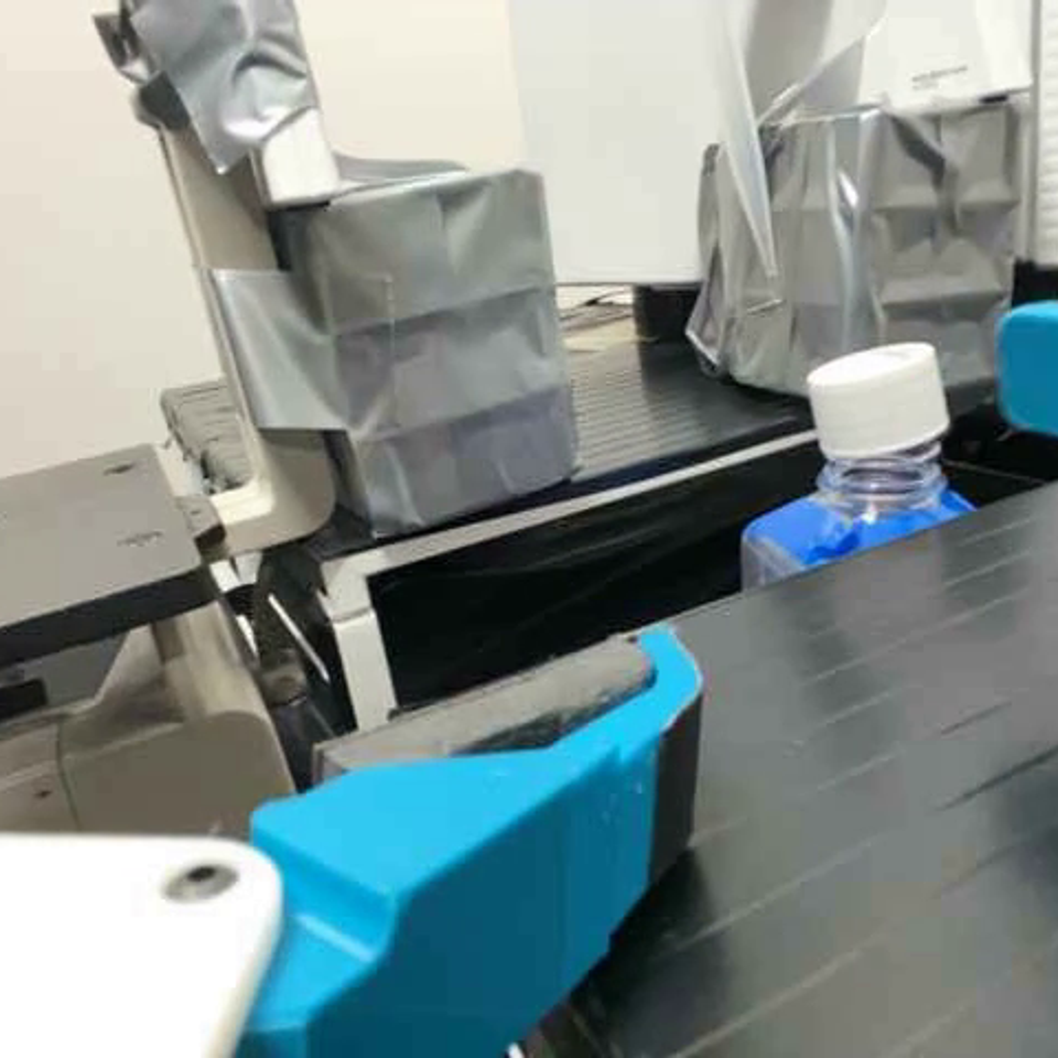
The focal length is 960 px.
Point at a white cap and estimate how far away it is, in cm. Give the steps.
Pixel: (878, 397)
Endpoints: (868, 352), (889, 451)
Size in the image = sqrt((889 - 868)**2 + (451 - 352)**2) = 101 px
Physical size ~ 3.3 cm
Distance from the camera = focal length * physical size / size in the image = 960 * 3.3 / 101 = 31.4 cm
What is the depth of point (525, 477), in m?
0.355
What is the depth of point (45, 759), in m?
0.304
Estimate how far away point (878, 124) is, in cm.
37.2
